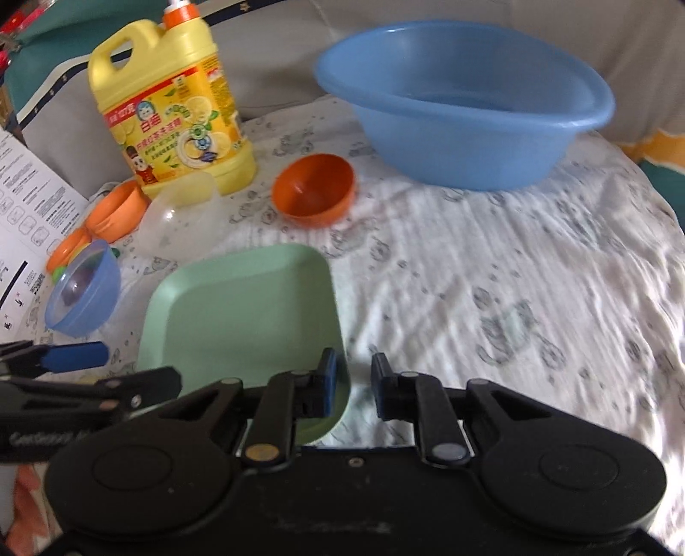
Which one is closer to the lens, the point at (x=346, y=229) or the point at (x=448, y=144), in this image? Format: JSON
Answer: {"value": "point at (x=448, y=144)"}
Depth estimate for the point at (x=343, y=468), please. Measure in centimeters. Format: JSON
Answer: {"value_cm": 5.3}
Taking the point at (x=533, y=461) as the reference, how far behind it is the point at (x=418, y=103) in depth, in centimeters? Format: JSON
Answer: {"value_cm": 12.0}
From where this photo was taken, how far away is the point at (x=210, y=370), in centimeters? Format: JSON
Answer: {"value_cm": 17.1}
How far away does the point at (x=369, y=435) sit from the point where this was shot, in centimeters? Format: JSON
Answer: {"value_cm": 14.9}
